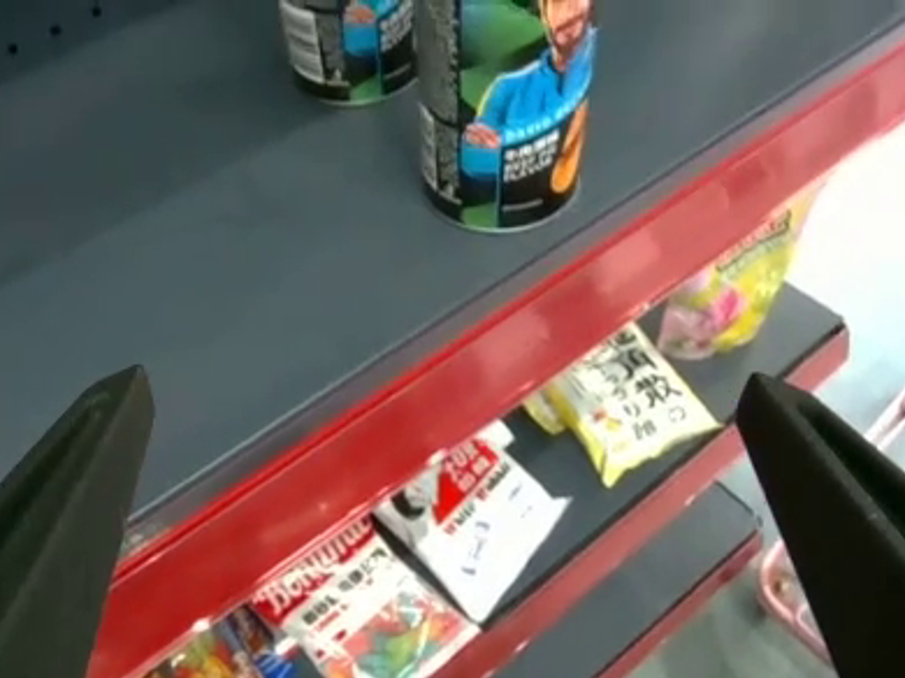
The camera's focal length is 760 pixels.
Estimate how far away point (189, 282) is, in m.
0.32
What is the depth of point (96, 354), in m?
0.30
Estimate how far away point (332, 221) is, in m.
0.33
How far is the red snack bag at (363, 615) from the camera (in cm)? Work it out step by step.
Real size ~ 11.0 cm
Endpoints: (312, 661), (412, 572)
Size in the image = sqrt((412 - 312)**2 + (661 - 572)**2) = 134 px
Depth = focal length * real size / size in the image = 760 * 11.0 / 134 = 62.4 cm
